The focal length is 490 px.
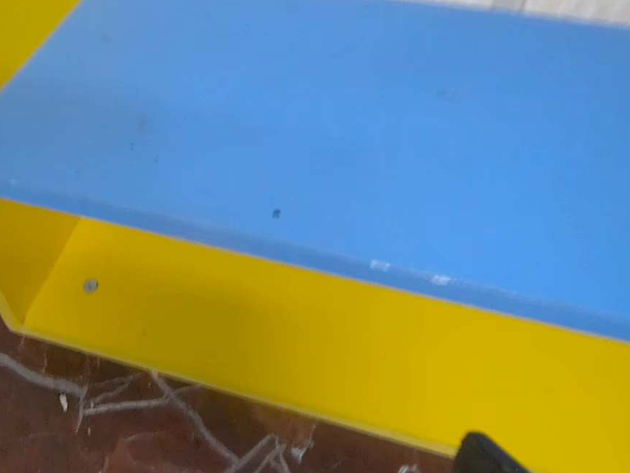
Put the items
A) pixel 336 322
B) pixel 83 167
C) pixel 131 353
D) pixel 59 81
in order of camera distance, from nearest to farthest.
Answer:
pixel 83 167 < pixel 59 81 < pixel 131 353 < pixel 336 322

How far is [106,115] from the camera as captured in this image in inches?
8.51

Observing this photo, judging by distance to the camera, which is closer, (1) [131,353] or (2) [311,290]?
(1) [131,353]

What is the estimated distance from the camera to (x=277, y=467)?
28.1cm

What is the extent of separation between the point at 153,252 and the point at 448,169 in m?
0.203

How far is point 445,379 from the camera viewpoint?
12.54 inches

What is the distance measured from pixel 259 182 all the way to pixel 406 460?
177mm

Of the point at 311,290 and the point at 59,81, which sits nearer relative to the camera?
the point at 59,81

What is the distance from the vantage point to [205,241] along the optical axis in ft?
0.638

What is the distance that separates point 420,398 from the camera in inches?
12.19

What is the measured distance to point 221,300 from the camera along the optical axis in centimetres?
32.2

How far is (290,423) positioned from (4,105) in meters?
0.225

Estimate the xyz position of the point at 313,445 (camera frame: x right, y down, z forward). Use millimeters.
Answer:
(-4, 108, 292)

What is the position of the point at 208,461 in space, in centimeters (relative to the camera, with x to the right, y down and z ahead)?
(-6.0, 11.5, 27.5)

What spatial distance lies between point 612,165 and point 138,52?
232 millimetres

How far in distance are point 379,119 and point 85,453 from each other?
0.750ft

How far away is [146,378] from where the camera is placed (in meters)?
0.294

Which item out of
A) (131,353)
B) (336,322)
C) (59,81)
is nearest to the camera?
(59,81)

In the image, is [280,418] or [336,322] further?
[336,322]

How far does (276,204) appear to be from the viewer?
0.659ft

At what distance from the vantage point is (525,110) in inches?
10.17

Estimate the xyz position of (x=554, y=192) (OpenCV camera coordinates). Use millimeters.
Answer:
(96, -18, 227)

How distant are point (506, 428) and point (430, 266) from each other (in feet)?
0.510
